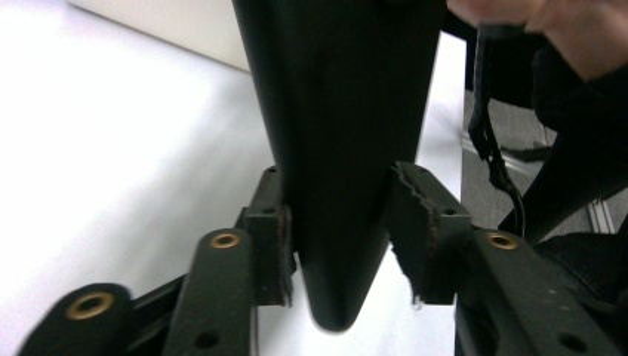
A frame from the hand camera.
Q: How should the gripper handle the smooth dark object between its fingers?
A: Keep a steady, even hold on both sides so the smooth surface doesn't slip.
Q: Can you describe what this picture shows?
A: A close-up view of black gripper fingers around a dark, tapered object over a white surface, with part of a person's hand and a dark cable at the right.
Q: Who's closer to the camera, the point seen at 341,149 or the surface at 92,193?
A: the point seen at 341,149
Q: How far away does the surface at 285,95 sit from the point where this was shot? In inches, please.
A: 2.9 in
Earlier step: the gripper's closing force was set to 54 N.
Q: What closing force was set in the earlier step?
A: The closing force was set to 54 N.
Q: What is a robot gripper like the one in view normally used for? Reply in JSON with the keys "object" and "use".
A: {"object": "gripper", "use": "grasping and holding things"}
